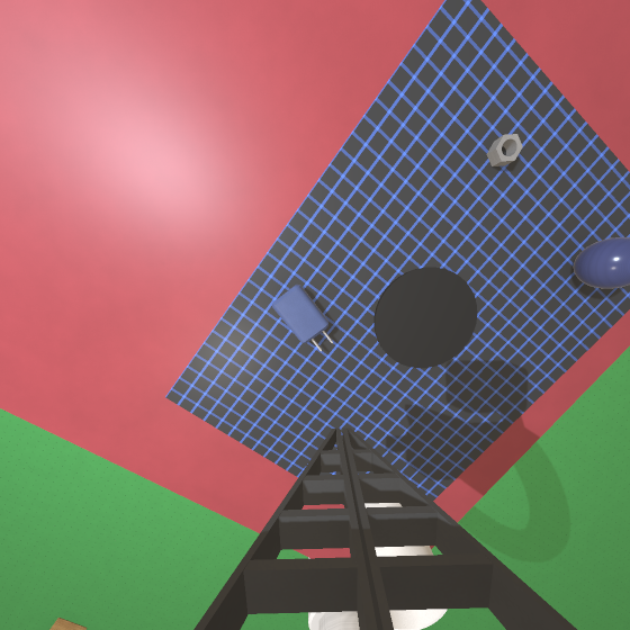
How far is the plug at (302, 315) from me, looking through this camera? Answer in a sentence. It's roughly 19.8 cm from the lens.
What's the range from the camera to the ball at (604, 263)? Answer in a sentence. That's 18.6 cm.
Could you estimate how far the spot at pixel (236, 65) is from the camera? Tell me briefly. Looks like 17.8 cm.
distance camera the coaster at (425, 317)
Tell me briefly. Approximately 21.9 cm.
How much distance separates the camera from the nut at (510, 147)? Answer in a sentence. That's 19.1 cm.
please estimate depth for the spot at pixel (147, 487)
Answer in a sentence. The depth is 126.0 cm.
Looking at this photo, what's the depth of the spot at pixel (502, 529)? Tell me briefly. 140.1 cm, roughly.
